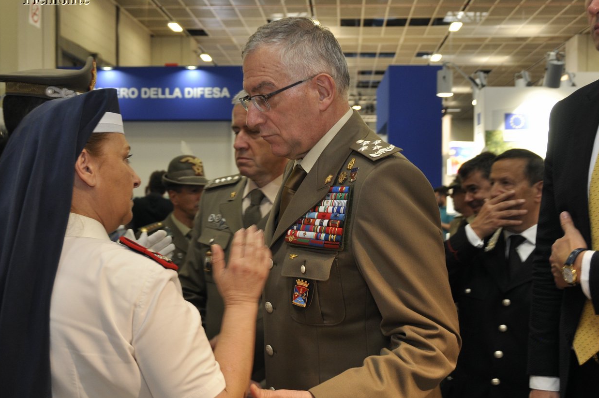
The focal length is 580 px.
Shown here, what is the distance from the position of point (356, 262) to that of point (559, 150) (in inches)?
28.6

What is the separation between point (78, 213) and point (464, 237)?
159 cm

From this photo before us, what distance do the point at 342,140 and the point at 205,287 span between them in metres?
1.51

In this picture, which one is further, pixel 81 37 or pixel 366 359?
pixel 81 37

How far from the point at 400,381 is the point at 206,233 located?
172 cm

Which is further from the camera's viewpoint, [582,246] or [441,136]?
[441,136]

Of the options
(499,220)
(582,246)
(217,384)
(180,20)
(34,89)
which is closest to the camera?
(217,384)

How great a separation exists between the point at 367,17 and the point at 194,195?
8.79 meters

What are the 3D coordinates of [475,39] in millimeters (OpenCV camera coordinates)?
(4060, -3679, 13469)

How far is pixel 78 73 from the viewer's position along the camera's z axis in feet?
6.53

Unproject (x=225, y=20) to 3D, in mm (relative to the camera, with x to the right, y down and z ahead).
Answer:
(-1531, -3695, 12182)

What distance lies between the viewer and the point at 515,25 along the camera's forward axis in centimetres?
1247

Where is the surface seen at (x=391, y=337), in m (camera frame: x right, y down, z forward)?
(0.22, 0.34, 1.40)

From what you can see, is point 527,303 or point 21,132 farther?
point 527,303

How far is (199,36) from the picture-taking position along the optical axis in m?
13.6

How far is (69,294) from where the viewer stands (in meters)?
1.18

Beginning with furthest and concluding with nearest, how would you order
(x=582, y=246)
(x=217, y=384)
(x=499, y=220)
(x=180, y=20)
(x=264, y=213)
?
1. (x=180, y=20)
2. (x=264, y=213)
3. (x=499, y=220)
4. (x=582, y=246)
5. (x=217, y=384)

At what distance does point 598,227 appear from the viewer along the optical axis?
1.51m

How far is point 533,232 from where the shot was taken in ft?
7.62

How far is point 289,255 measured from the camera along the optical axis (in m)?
1.58

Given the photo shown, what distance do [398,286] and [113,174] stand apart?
721mm

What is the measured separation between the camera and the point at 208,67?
8847 millimetres

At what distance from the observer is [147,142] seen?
30.2 ft
